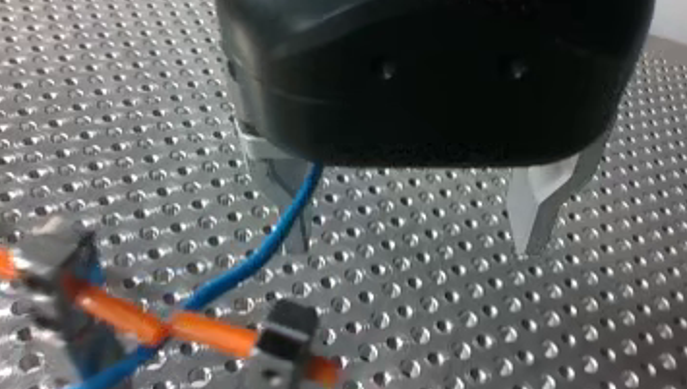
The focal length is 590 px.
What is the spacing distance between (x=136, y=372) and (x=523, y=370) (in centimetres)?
16.9

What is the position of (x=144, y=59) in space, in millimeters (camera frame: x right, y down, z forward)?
(-136, -93, 411)

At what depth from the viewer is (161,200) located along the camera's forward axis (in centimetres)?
31.3

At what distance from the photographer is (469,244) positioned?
32.8 cm

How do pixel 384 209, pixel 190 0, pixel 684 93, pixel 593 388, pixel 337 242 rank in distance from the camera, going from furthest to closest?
1. pixel 684 93
2. pixel 190 0
3. pixel 384 209
4. pixel 337 242
5. pixel 593 388

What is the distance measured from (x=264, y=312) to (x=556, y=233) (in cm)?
18.4

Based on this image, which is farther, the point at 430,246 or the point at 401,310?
the point at 430,246

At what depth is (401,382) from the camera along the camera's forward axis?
25.4 cm

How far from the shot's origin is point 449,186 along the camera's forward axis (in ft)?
1.194

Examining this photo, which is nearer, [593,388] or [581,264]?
[593,388]

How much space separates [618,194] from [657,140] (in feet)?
0.325

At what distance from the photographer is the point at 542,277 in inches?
12.49

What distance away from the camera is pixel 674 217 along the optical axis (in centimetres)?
37.9

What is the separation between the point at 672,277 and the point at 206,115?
0.297m

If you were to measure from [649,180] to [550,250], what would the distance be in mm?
130

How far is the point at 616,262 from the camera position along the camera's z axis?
0.338m

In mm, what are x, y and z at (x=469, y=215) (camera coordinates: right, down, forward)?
(75, 13, 346)

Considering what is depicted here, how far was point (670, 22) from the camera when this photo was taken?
34.31 inches

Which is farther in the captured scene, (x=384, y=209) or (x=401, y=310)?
(x=384, y=209)

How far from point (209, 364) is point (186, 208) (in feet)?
0.312

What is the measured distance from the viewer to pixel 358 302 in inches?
11.12

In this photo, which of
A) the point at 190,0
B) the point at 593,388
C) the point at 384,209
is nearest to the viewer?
the point at 593,388

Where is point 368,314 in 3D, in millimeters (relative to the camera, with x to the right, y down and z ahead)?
(12, 57, 279)
